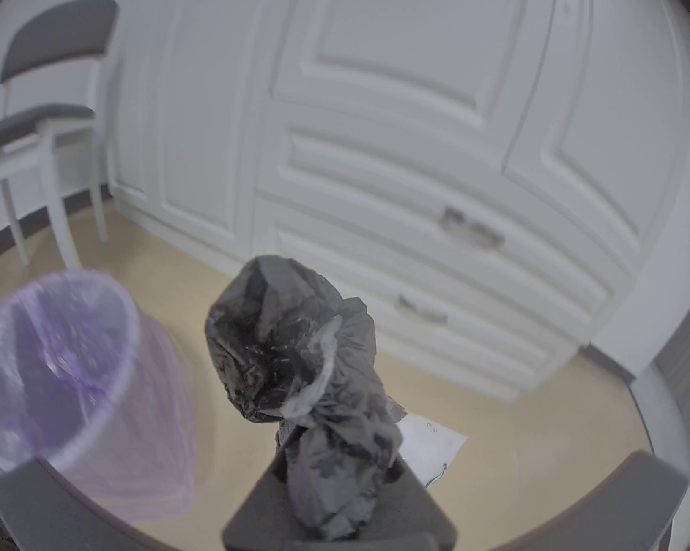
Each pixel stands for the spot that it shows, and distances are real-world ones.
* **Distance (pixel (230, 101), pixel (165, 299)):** 0.47 m
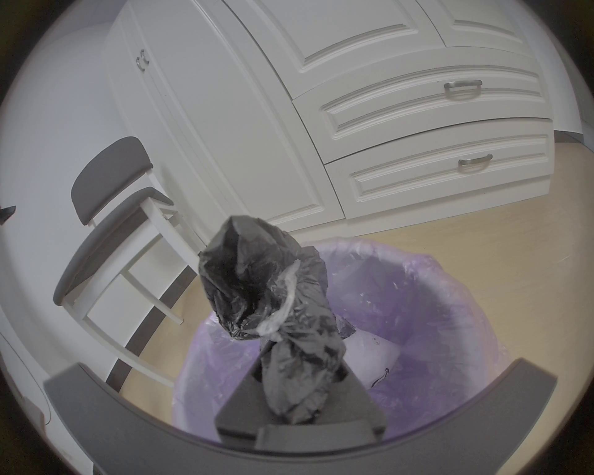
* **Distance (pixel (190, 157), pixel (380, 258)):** 0.70 m
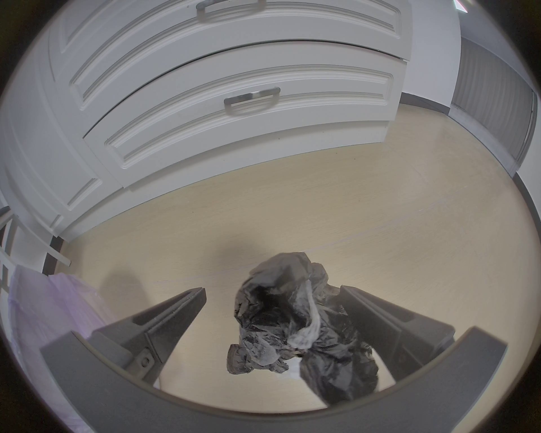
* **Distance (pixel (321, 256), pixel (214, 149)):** 0.31 m
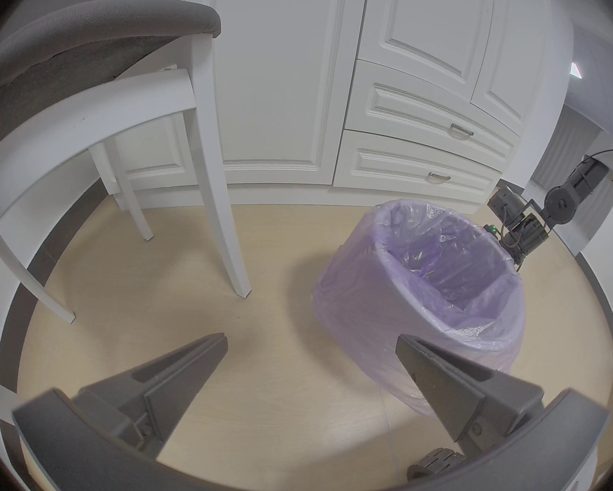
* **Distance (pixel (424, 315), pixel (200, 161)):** 0.26 m
